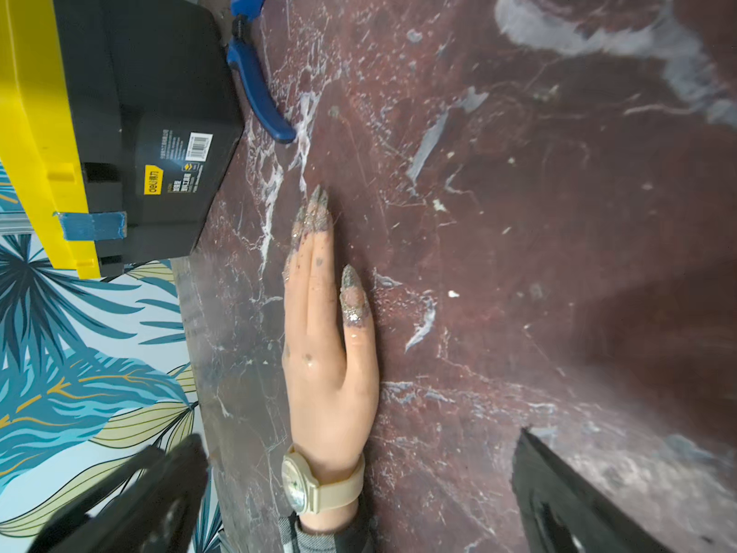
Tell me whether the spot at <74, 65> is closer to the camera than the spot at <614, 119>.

no

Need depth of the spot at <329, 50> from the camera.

~0.196 m

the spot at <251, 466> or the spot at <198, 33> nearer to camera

the spot at <198, 33>

